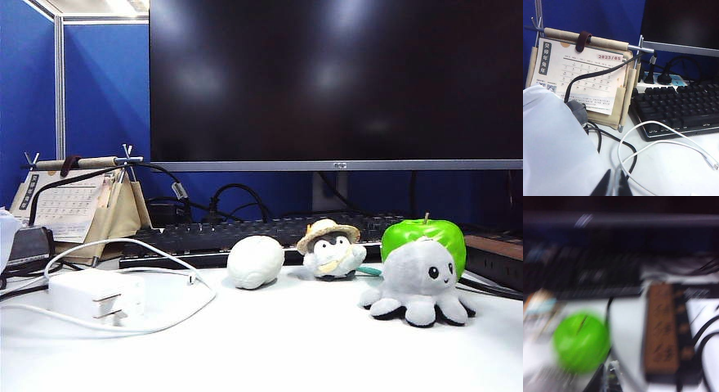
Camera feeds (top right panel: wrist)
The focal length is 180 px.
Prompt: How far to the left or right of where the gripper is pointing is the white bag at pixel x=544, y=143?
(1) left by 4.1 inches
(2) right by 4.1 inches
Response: (1) left by 4.1 inches

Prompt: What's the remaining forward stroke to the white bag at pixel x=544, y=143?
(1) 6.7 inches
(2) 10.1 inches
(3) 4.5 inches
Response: (3) 4.5 inches

